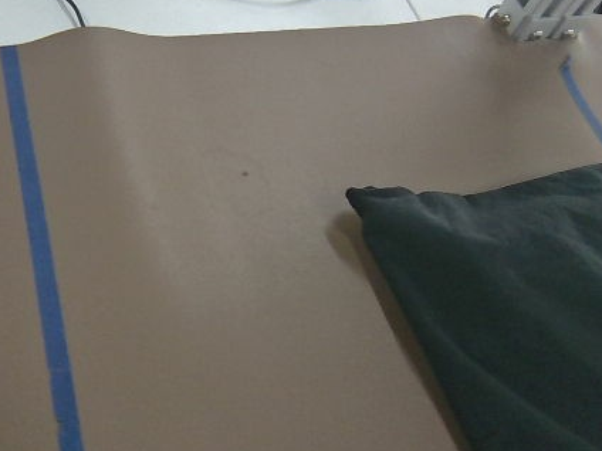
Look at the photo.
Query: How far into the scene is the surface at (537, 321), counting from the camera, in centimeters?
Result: Close to 37.5 centimeters.
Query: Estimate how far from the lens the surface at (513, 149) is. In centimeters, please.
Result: Approximately 46.5 centimeters.
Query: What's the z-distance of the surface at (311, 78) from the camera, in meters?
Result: I'd estimate 0.448 meters.
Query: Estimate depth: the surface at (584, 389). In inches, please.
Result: The surface at (584, 389) sits about 14.4 inches away.
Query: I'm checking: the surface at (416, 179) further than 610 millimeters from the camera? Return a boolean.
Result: False
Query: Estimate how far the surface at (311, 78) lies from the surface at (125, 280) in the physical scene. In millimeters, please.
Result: 198 millimeters or so.
